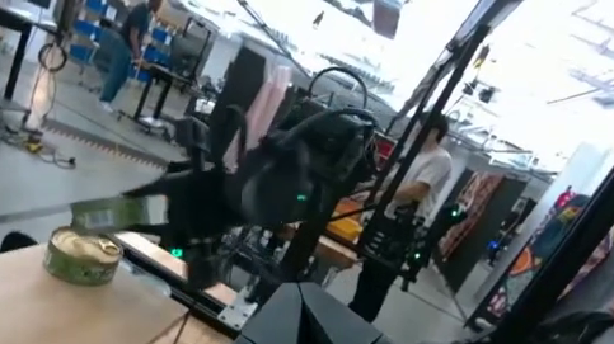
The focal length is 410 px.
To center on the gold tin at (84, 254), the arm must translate left.
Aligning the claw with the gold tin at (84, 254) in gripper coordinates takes 8 in left and 5 in down.
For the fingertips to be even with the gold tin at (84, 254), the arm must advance 13 in.
